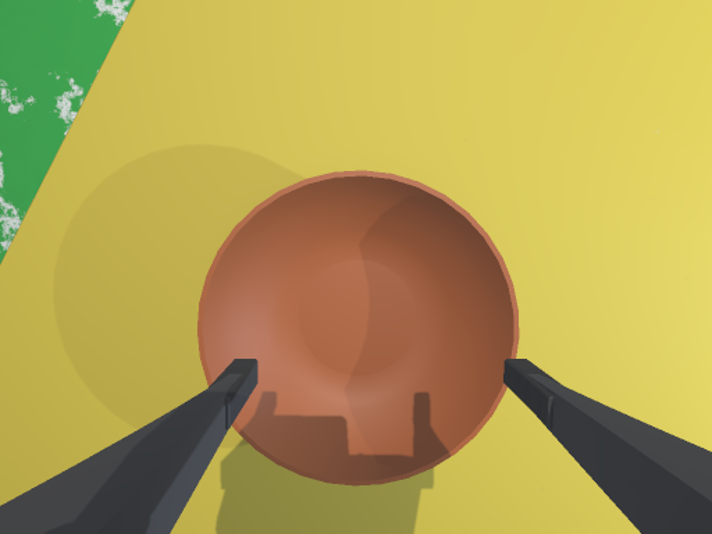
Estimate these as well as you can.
**Question:** Say the depth of the bowl at pixel [360, 326].
a. 12.8 cm
b. 25.2 cm
**Answer:** b

**Question:** Camera distance of pixel [520, 29]?
a. 23.8 cm
b. 36.6 cm
c. 56.2 cm
d. 15.5 cm
**Answer:** a

**Question:** Now find how far pixel [579, 497] is from the bowl at pixel [360, 326].
a. 20.1 cm
b. 30.0 cm
**Answer:** a

